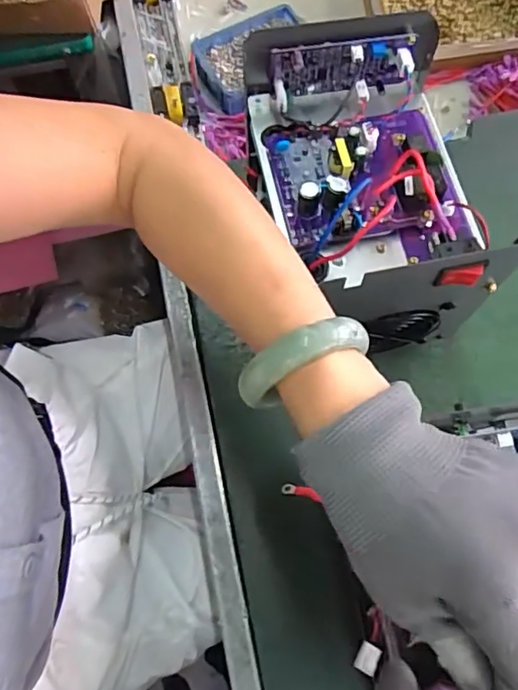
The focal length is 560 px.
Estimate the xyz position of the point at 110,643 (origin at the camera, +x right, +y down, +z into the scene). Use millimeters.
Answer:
(-130, 261, 511)

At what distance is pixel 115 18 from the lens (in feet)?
2.284

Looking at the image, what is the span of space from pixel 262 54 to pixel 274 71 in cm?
1.5

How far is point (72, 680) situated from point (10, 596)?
26.9cm

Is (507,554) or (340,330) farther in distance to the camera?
(340,330)

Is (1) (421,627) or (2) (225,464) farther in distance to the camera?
(2) (225,464)

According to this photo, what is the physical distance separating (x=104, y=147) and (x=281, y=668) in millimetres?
396

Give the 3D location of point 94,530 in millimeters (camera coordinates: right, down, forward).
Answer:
(-142, 159, 500)

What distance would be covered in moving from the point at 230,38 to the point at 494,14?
36.4 cm

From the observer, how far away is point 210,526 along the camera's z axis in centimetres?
48.7

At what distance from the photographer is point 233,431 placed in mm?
518

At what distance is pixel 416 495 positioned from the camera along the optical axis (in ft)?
0.768

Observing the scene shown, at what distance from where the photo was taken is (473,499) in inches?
9.13

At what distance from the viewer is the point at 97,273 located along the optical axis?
51.81 inches

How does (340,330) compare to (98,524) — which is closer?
(340,330)

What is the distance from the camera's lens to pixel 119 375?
2.106ft

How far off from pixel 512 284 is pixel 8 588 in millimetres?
503

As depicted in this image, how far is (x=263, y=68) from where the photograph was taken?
44.6 centimetres

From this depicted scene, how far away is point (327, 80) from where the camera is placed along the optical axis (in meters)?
0.447

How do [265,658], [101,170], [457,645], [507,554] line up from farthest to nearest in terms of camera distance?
1. [265,658]
2. [101,170]
3. [457,645]
4. [507,554]

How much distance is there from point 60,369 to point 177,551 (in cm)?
22.6

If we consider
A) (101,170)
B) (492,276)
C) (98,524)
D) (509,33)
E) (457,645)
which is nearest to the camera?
(457,645)

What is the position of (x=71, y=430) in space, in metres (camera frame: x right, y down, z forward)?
(-0.176, 0.080, 0.542)
